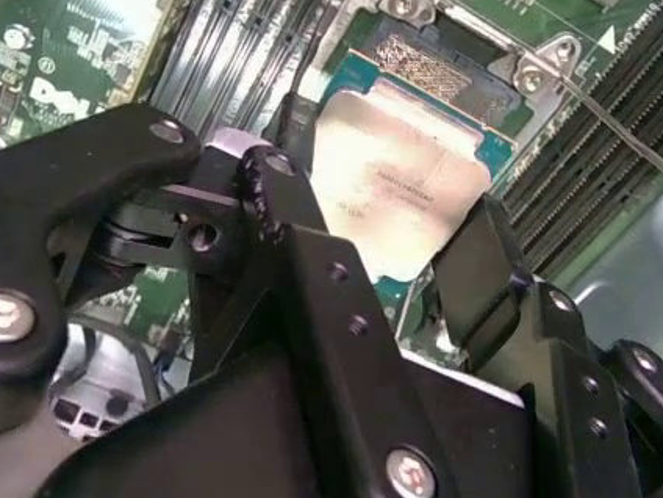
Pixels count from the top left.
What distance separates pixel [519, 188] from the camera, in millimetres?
214
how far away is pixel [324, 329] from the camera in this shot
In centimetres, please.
7.5
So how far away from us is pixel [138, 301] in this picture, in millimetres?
257
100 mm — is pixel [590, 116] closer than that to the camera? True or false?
False
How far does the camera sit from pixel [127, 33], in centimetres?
19.0
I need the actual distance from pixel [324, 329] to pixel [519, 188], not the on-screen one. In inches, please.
6.2
